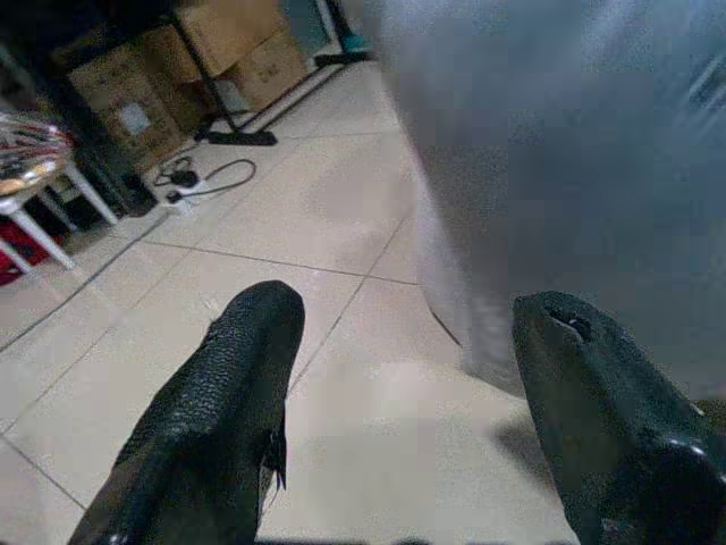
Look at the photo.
### How far back from the lens is the spot at pixel [406, 260]? Answer in inches. Answer in JSON.
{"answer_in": 36.9}

### Work out how far the spot at pixel [9, 170] is from the camera's viewpoint. Answer in inches. Answer in JSON.
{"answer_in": 48.1}

### From this vantage point, how far off is the spot at pixel [356, 269]? Answer in inches. Answer in JSON.
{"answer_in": 37.9}

